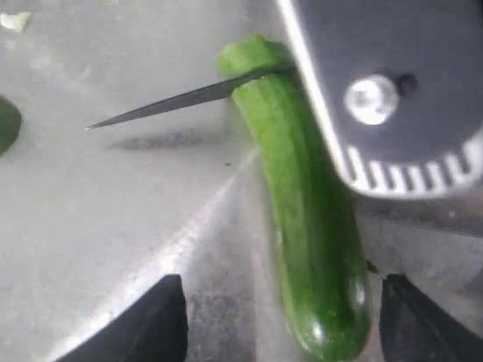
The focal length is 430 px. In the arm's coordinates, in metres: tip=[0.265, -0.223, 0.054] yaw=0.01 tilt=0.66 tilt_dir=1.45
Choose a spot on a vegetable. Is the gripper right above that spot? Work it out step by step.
Vegetable: pixel (307, 228)
Going straight down, the gripper lands at: (276, 308)
Offset right in the picture ~ 0.005 m
Offset up in the picture ~ 0.021 m
Picture right, in the arm's axes = (cos(yaw), sin(yaw)) = (cos(0.01), sin(0.01)) = (1.000, 0.010)
Picture up, in the arm's axes = (-sin(yaw), cos(yaw)) = (-0.010, 1.000)
Move = offset right * picture right + offset up * picture up = 0.005 * (1.000, 0.010) + 0.021 * (-0.010, 1.000) = (0.005, 0.021) m
Goal = tip + move = (0.265, -0.223) + (0.005, 0.021) = (0.270, -0.202) m
Length of the move = sqrt(0.005**2 + 0.021**2) = 0.022 m
Lined up (within 0.02 m)? 0.022 >= 0.02, so no
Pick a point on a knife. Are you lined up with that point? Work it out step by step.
Knife: pixel (188, 98)
Going straight down, the gripper lands at: (276, 308)
Offset right in the picture ~ -0.033 m
Offset up in the picture ~ 0.076 m
Picture right, in the arm's axes = (cos(yaw), sin(yaw)) = (cos(0.01), sin(0.01)) = (1.000, 0.010)
Picture up, in the arm's axes = (-sin(yaw), cos(yaw)) = (-0.010, 1.000)
Move = offset right * picture right + offset up * picture up = -0.033 * (1.000, 0.010) + 0.076 * (-0.010, 1.000) = (-0.034, 0.076) m
Goal = tip + move = (0.265, -0.223) + (-0.034, 0.076) = (0.231, -0.147) m
Length of the move = sqrt((-0.034)**2 + 0.076**2) = 0.083 m
Lined up (within 0.02 m)? 0.083 >= 0.02, so no
